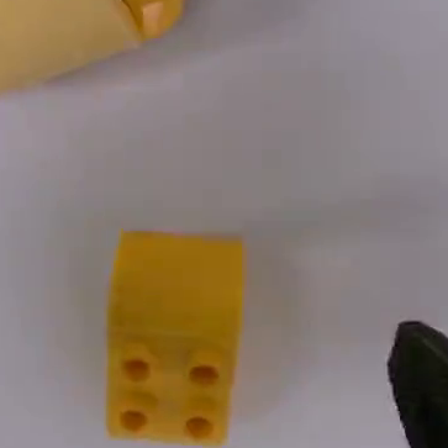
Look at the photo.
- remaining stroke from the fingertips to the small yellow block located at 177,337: 1.0 cm.
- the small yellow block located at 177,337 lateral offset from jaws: Left by 0.2 cm.
